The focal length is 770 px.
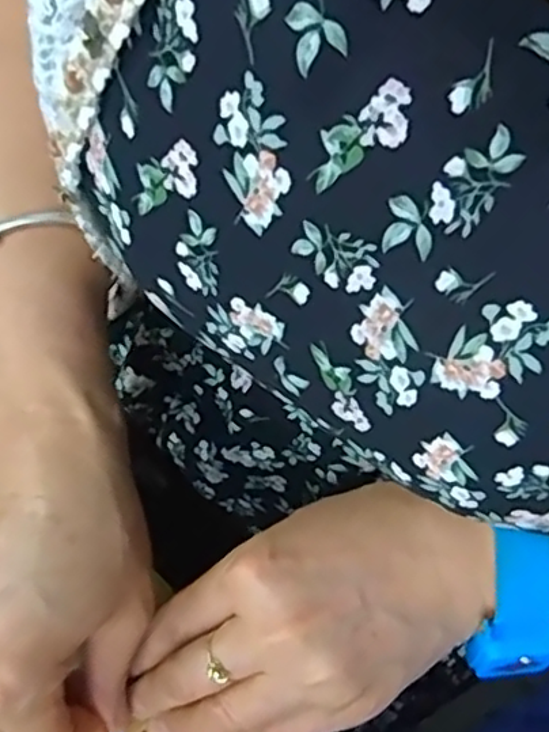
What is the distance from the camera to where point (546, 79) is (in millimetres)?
149

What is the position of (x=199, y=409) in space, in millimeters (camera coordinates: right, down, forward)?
(-34, 20, 342)

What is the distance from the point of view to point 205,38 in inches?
6.74

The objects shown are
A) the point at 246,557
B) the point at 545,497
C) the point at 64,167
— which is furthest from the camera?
the point at 246,557

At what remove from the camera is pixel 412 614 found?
0.807 ft

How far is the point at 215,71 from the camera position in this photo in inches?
6.80

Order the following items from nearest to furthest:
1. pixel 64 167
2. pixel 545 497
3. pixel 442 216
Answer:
1. pixel 442 216
2. pixel 545 497
3. pixel 64 167

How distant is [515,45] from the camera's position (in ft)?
0.486

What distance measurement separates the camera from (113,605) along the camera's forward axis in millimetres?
239

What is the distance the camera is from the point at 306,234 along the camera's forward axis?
180 millimetres

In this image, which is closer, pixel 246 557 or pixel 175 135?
pixel 175 135

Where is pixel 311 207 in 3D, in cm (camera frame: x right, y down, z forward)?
(0.8, -3.4, 17.6)

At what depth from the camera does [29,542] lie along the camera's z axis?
0.757 feet

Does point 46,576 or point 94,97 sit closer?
point 94,97

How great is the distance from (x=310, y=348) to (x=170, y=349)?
5.72 inches

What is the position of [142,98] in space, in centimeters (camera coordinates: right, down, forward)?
(-3.0, -5.9, 18.5)

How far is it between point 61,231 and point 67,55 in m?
0.083

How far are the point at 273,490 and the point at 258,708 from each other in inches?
4.54

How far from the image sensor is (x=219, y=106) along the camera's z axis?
175mm

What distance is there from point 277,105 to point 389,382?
6.6 cm

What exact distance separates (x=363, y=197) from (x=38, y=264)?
0.132 meters

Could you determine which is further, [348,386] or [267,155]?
[348,386]
